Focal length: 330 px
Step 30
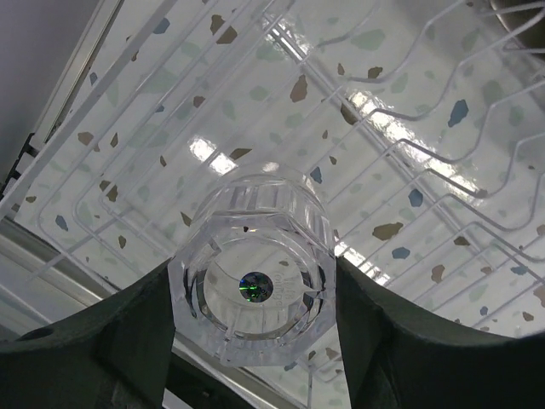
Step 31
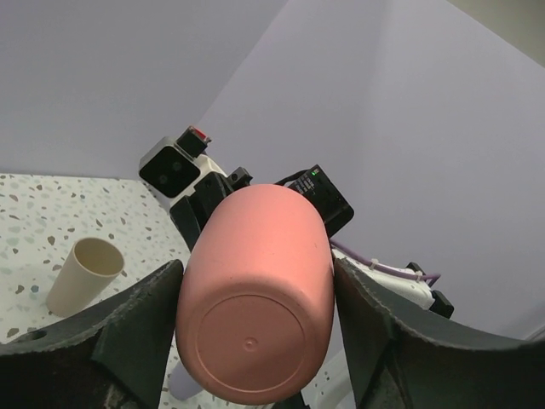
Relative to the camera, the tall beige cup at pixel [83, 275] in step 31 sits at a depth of 51.4 centimeters.
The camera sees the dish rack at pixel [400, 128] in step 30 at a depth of 26.2 centimeters.
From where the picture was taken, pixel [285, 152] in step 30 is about 27.1 centimeters away.
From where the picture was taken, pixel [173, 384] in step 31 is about 59.2 centimeters away.
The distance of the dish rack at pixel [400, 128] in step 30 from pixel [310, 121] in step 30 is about 7.2 centimeters.
